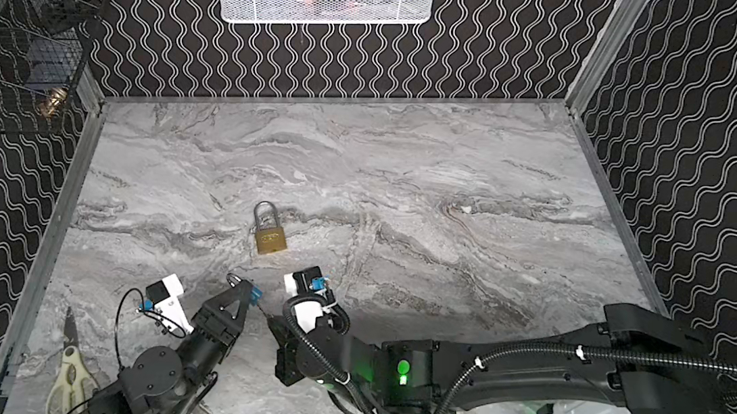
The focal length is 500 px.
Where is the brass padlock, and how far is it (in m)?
(268, 238), 0.982 m
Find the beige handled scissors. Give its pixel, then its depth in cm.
(75, 384), 82.3 cm
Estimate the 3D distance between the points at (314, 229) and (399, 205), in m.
0.189
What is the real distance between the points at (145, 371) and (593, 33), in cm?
110.8
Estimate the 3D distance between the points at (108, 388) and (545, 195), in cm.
88.7
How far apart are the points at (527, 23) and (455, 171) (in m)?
0.364
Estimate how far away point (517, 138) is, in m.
1.165
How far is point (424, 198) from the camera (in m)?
1.059
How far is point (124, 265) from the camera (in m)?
0.959
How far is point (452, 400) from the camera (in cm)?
51.1
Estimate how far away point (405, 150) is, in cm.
114.6
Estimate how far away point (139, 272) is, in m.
0.954
